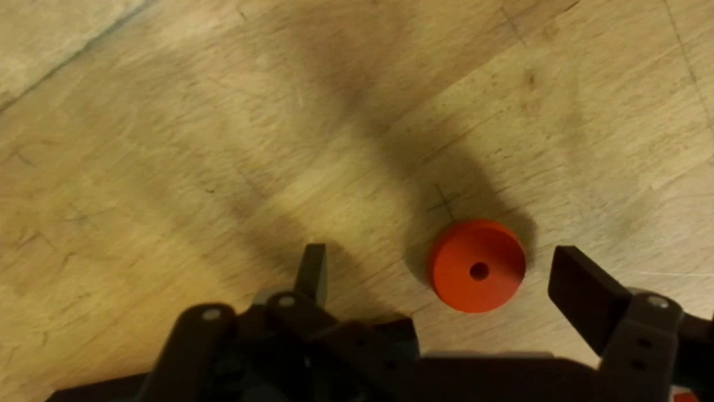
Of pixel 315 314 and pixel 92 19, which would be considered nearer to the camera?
pixel 315 314

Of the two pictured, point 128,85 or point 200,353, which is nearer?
point 200,353

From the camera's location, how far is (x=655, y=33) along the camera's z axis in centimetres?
14.0

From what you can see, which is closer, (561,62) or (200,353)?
(200,353)

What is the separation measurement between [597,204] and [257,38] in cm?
13.5

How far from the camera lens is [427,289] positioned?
166 mm

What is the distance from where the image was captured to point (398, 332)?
164 millimetres

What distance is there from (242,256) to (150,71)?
0.071 metres

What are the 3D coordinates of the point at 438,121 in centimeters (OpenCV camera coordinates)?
(2.8, -2.8, 14.7)

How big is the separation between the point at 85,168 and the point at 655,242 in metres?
0.213

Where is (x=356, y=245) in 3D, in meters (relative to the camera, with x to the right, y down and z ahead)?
(0.000, 0.017, 0.159)

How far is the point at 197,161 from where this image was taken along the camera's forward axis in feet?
0.485

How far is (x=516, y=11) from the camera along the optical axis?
13.7 cm

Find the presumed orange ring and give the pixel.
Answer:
[477,291]

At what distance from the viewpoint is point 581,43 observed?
0.140 m

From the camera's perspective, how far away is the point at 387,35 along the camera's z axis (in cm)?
13.8

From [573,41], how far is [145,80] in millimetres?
142

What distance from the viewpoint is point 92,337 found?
0.549ft
